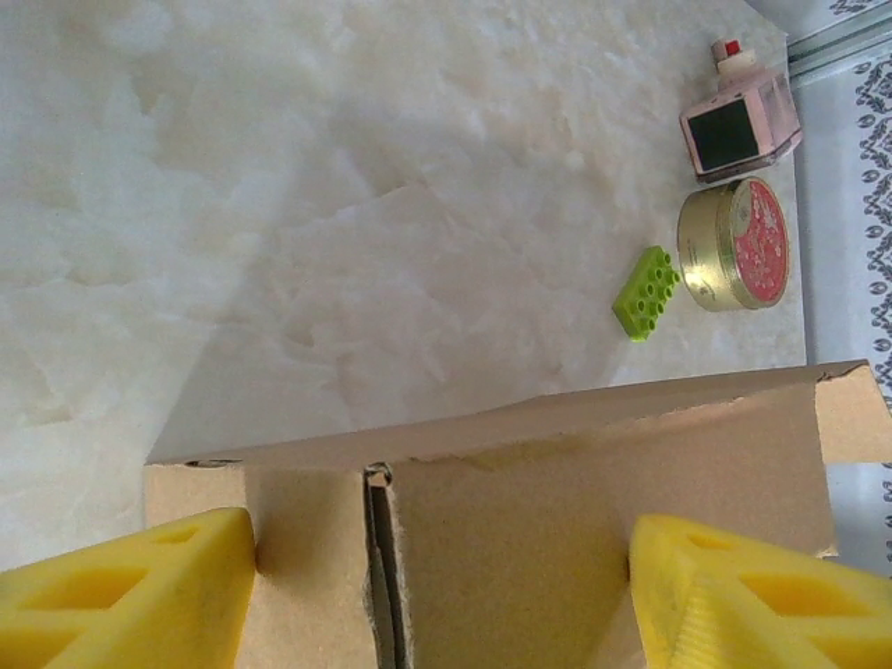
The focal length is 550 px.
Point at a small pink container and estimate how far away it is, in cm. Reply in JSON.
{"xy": [739, 123], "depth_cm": 38.6}
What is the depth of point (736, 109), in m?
0.384
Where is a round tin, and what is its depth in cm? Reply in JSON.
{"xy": [735, 244], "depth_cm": 37.8}
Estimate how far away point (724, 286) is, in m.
0.390
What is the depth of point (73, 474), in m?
0.171
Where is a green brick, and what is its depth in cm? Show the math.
Position in the image: (646, 293)
Opposite edges: (625, 281), (665, 304)
Span in pixels = √((665 - 625)² + (304 - 281)²) = 46 px
Real span ≈ 3.2 cm
Distance = focal length · real span / span in pixels = 550 · 3.2 / 46 = 38.3 cm
